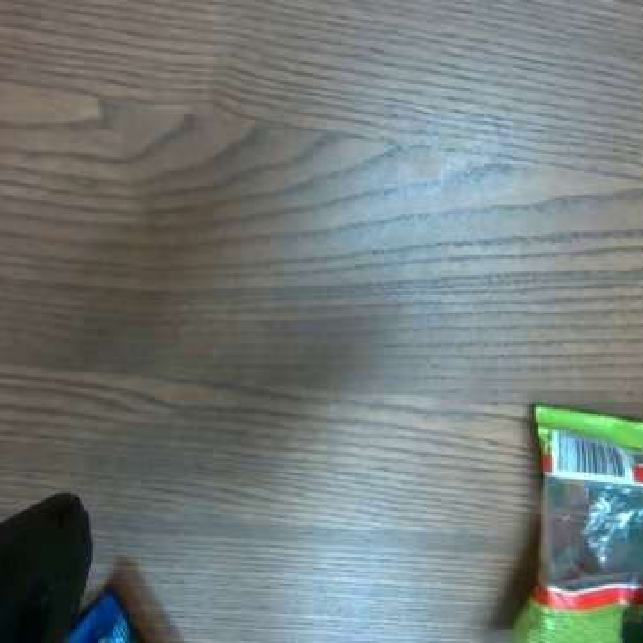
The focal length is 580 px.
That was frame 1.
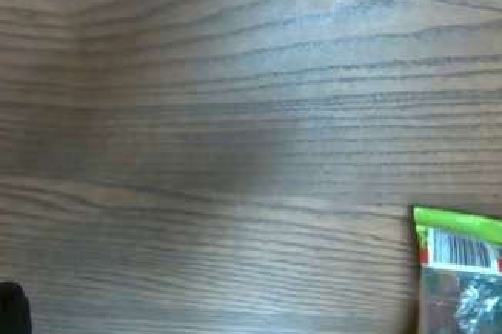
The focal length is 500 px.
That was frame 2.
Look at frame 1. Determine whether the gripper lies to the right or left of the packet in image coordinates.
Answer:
left
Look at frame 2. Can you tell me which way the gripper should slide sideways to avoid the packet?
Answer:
left
